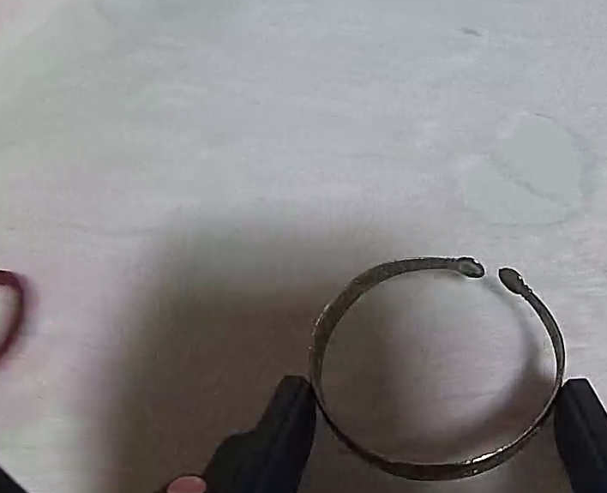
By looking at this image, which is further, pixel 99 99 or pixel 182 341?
pixel 99 99

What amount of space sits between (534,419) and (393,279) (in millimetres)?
58

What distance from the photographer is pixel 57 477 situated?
0.14 metres

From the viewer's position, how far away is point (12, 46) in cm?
38.0

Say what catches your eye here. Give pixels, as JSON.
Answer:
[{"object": "open-ended silver metal cuff bracelet", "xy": [440, 370]}]

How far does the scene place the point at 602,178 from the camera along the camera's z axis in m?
0.15

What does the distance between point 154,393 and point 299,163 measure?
95 mm

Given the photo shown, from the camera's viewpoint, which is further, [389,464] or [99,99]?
[99,99]

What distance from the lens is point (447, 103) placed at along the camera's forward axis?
0.19 m

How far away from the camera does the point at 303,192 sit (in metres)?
0.18

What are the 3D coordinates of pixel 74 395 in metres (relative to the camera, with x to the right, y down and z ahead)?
(-0.077, 0.047, 0.156)

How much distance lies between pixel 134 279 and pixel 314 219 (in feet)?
0.22

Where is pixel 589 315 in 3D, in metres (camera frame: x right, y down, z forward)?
(0.079, 0.020, 0.130)

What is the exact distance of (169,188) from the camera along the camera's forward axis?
0.659ft

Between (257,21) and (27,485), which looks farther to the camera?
(257,21)

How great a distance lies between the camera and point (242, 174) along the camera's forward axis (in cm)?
19.5

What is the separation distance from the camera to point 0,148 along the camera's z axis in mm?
263
